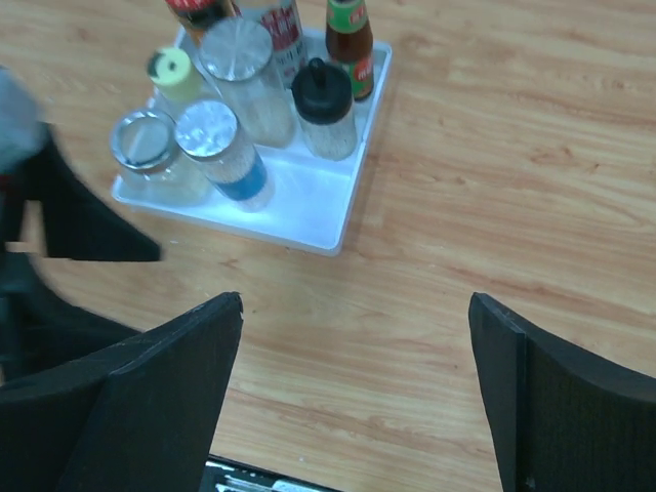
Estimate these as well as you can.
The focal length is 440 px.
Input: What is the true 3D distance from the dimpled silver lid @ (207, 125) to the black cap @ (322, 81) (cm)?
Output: 12.3 centimeters
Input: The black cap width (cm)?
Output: 6.5 centimeters
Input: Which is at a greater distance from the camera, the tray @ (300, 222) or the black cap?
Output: the tray
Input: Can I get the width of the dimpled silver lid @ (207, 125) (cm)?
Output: 5.7 centimeters
